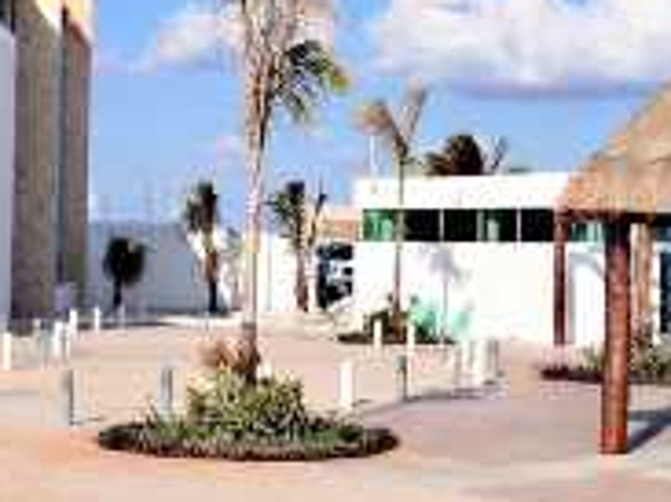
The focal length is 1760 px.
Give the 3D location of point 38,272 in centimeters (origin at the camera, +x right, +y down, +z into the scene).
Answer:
(-838, 62, 4966)

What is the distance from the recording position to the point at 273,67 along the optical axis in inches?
870

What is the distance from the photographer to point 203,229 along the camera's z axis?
6405 centimetres

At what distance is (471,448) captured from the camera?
66.1 feet

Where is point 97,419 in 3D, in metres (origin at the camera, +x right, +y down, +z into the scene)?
(-3.06, 2.16, 22.70)

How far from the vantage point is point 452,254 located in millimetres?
47020

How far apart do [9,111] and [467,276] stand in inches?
506

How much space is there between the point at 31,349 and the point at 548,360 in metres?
10.3

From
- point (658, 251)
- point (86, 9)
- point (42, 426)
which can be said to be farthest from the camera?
point (86, 9)

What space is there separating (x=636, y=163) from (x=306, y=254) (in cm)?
4277

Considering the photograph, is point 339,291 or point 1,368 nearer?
point 1,368

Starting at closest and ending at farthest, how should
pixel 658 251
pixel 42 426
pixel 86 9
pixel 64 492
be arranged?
pixel 64 492, pixel 42 426, pixel 658 251, pixel 86 9

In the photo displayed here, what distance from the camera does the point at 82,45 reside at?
58021 mm

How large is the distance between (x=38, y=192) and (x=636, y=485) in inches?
1362

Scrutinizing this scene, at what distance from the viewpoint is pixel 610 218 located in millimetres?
18594

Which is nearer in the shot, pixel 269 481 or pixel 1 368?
pixel 269 481

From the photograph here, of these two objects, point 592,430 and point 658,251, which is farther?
point 658,251

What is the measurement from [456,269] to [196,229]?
19.6 m

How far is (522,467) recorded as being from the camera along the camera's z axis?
18467 millimetres

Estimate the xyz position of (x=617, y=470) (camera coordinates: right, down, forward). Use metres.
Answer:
(2.89, 2.25, 18.21)

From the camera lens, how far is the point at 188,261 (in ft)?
204

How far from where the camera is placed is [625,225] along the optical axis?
62.1 ft

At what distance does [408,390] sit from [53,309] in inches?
987
